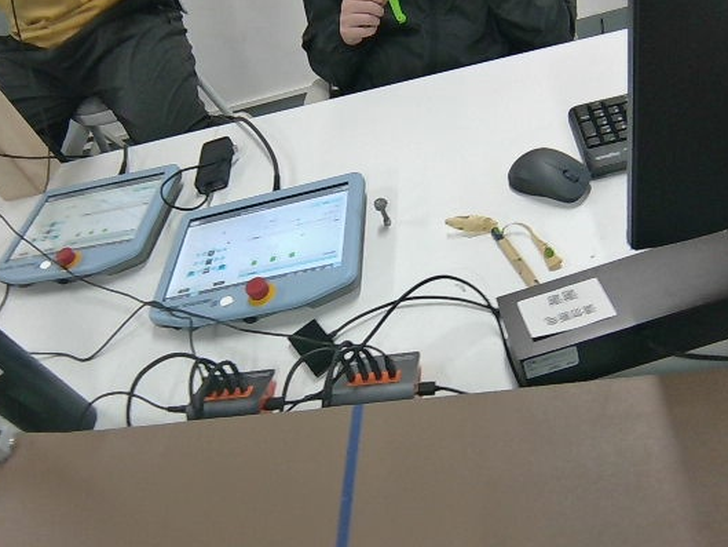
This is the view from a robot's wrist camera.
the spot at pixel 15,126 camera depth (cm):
122
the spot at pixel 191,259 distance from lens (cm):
91
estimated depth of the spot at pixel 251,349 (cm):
79
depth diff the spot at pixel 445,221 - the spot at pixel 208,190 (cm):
-24
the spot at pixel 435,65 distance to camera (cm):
121
